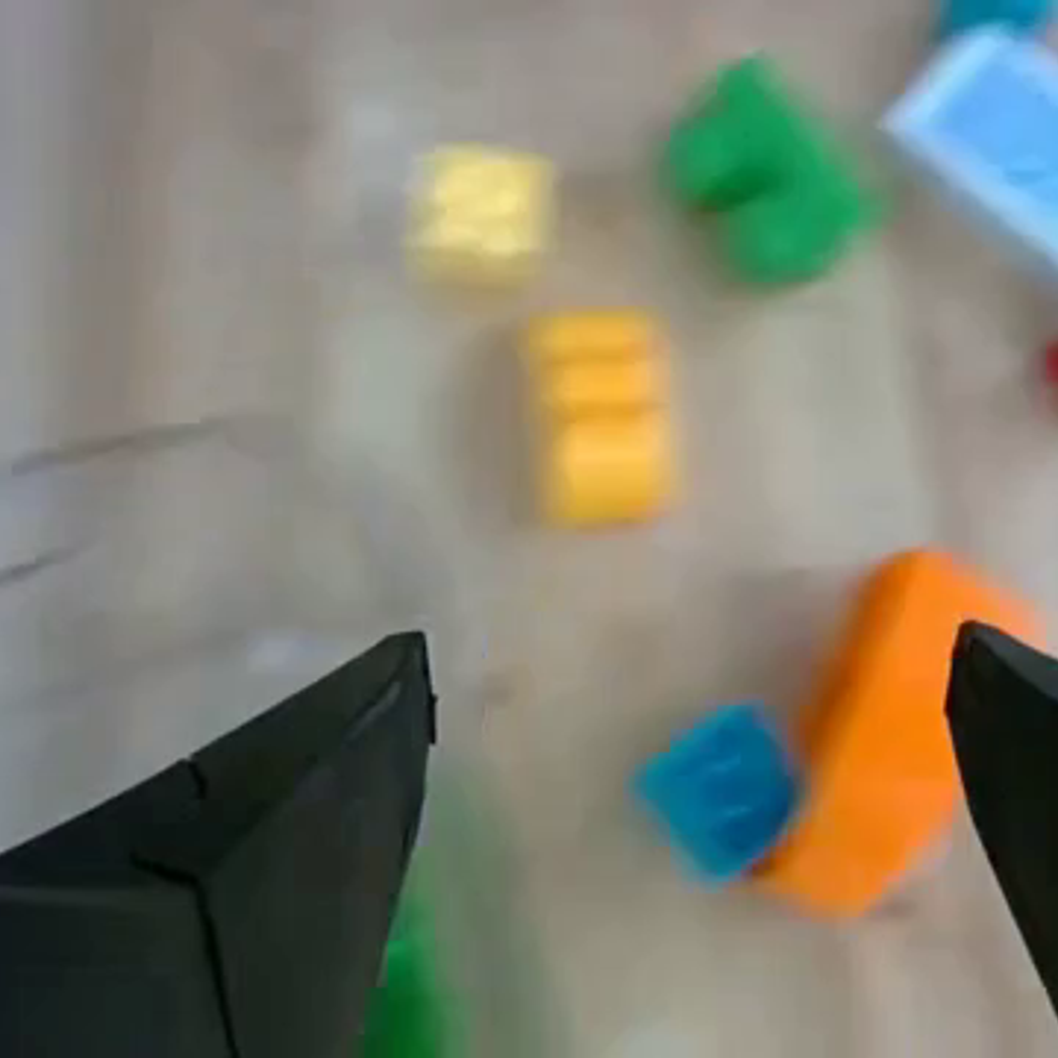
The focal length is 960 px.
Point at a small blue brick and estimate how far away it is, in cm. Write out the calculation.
Position in the image: (718, 789)
Endpoints: (686, 732), (770, 848)
Apparent size = √((770 - 686)² + (848 - 732)²) = 143 px
Real size ≈ 3.4 cm
Depth = focal length · real size / apparent size = 960 · 3.4 / 143 = 22.8 cm
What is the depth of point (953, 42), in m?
0.327
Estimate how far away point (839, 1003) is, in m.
0.243
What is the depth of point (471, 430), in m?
0.269
